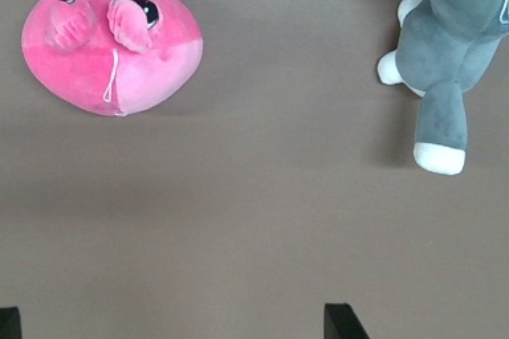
I need to line up with the pink toy at x=112, y=43. How far sideways in millimeters? Digits only. Use signs: + is right.
=> -75
Up or down in my own frame, to aim at the pink toy at x=112, y=43?
=> up
